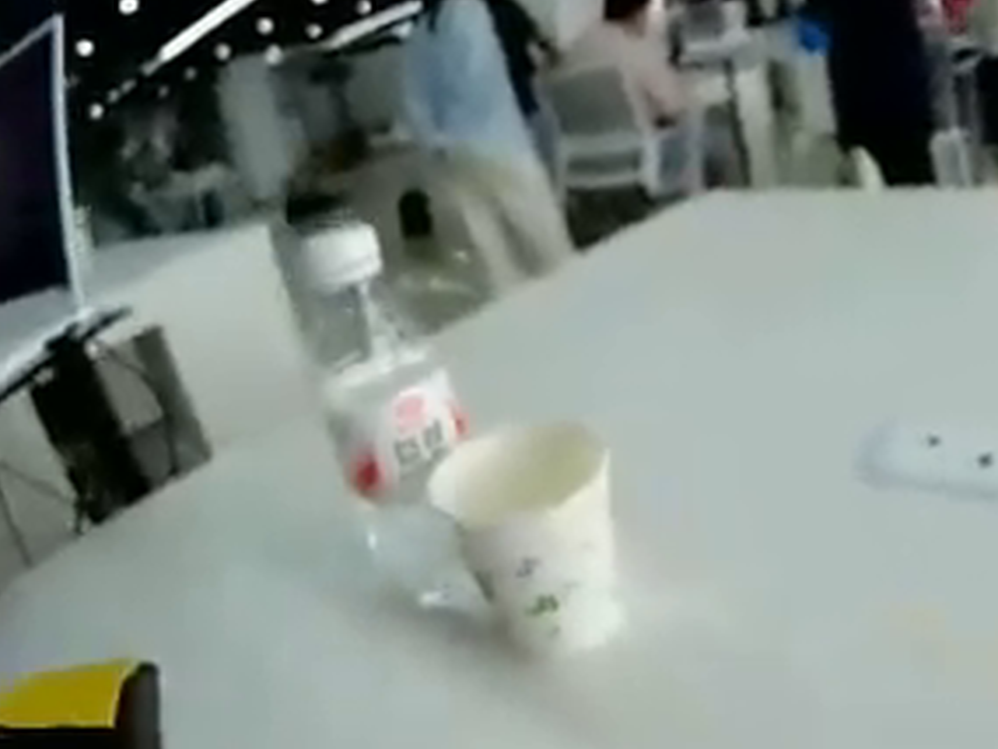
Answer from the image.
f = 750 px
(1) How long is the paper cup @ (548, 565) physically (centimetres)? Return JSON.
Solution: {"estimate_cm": 9.3}
